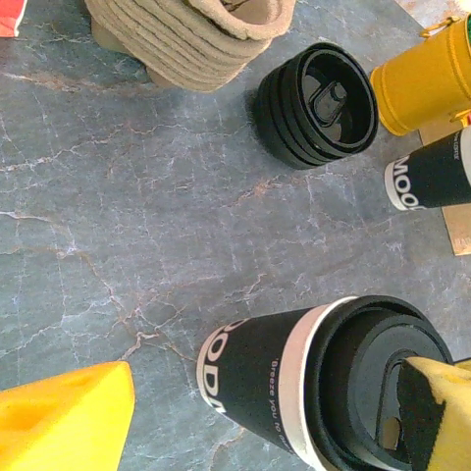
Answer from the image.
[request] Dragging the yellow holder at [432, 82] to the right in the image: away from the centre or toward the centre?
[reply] Away from the centre
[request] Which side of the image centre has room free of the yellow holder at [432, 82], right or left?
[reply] Left
